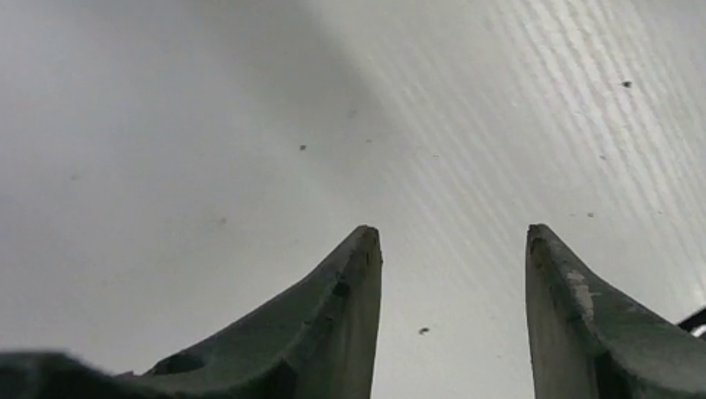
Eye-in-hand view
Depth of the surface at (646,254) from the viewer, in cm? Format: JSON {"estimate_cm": 24.5}
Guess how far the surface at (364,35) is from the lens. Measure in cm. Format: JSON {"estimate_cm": 22.5}
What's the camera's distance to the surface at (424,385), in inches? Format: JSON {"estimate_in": 10.6}
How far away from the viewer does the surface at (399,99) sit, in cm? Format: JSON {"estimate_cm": 23.1}
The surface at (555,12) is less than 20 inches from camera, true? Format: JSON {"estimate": true}
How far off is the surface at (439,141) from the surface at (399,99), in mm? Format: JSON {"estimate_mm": 22}
